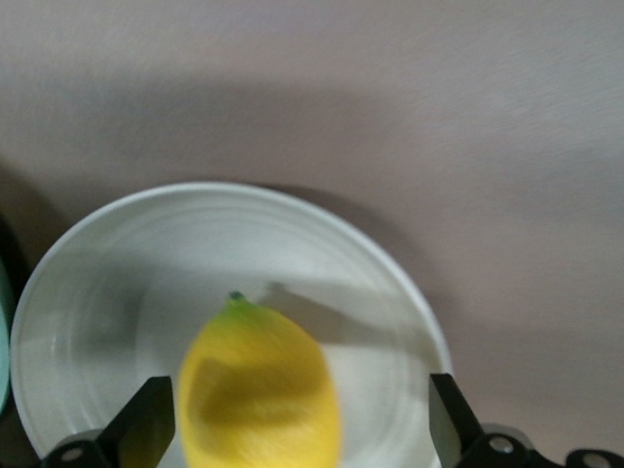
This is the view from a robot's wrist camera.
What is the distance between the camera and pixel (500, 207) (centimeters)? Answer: 18.0 cm
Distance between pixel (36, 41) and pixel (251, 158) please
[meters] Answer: 0.103 m
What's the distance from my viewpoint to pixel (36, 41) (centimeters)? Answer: 18.5 cm
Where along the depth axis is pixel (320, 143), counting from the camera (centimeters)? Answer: 18.2 cm
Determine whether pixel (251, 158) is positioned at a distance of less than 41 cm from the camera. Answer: Yes
